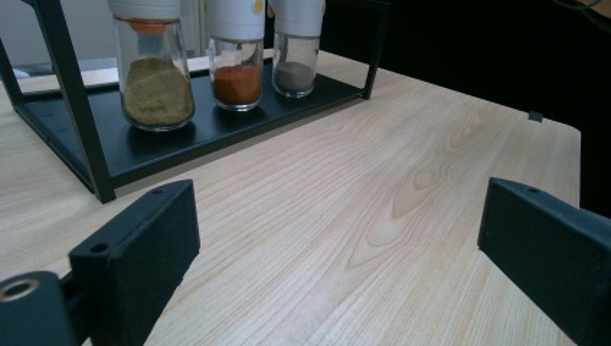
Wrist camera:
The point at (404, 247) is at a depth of 26.1 centimetres.
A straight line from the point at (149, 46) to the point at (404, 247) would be 29.8 centimetres long.
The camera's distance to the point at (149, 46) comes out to 29.9 centimetres.
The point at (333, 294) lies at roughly 21.5 centimetres from the camera.
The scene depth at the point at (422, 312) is 21.2 centimetres.
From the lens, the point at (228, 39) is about 36.5 centimetres away.
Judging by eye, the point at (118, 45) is 30.4 centimetres from the camera.
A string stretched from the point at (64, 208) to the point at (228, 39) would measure 24.1 centimetres.
